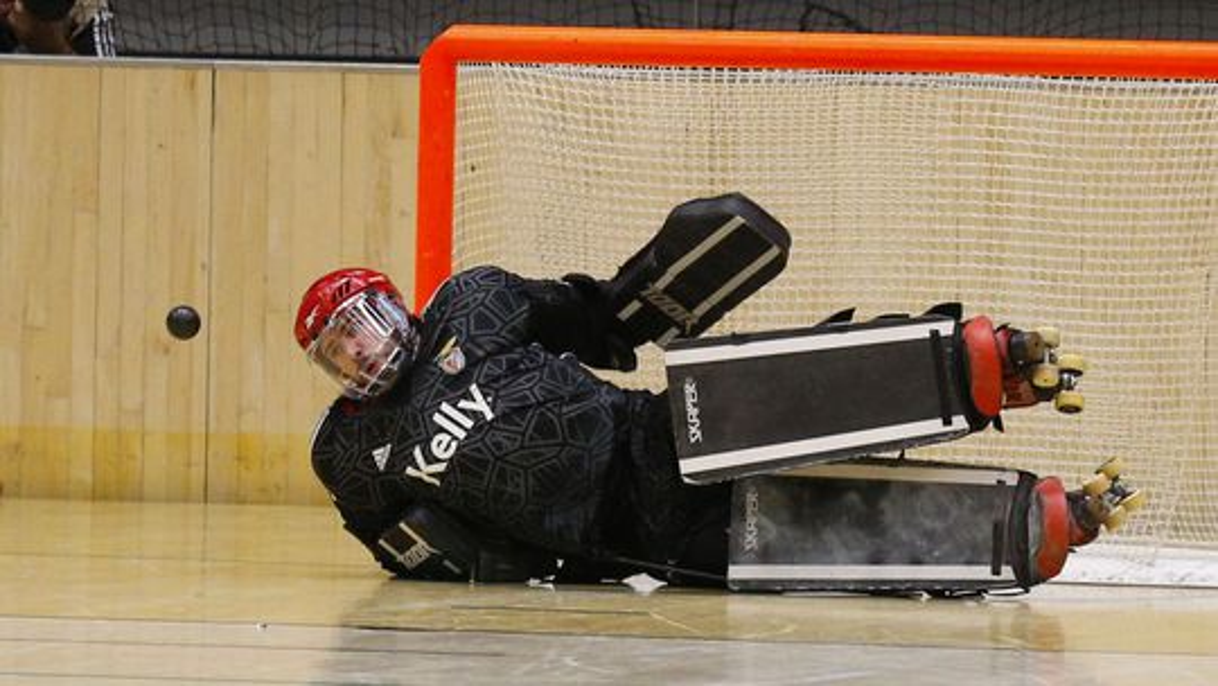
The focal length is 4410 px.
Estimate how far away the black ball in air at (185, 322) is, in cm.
1671.9
